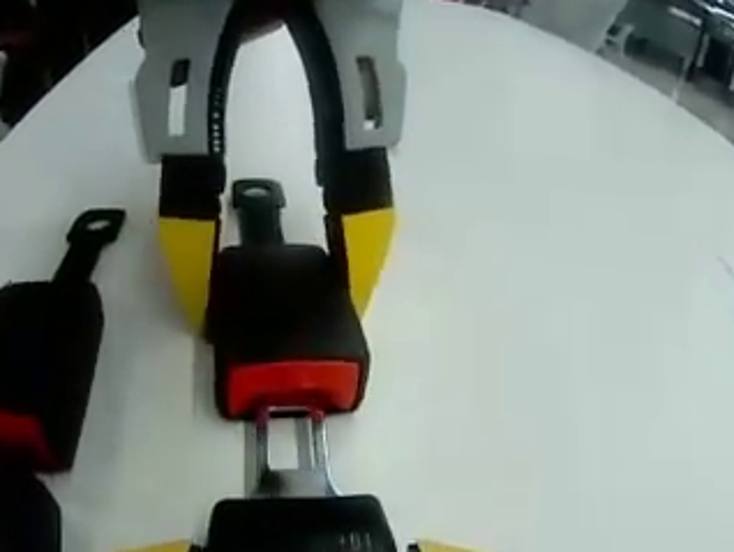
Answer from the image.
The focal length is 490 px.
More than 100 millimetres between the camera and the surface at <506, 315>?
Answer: Yes.
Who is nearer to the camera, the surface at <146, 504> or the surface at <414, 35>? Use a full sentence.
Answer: Of the surface at <146, 504> and the surface at <414, 35>, nearest the camera position is the surface at <146, 504>.
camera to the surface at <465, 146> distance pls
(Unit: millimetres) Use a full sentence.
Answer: The surface at <465, 146> sits 378 millimetres from the camera.
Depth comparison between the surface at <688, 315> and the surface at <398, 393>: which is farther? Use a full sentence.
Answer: Of the pair the surface at <688, 315> and the surface at <398, 393>, the one farther out is the surface at <688, 315>.
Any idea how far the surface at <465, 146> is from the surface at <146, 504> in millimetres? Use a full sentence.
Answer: The vector from the surface at <465, 146> to the surface at <146, 504> has a length of 339 millimetres.
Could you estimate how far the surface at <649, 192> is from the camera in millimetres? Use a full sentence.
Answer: The depth of the surface at <649, 192> is 412 millimetres.
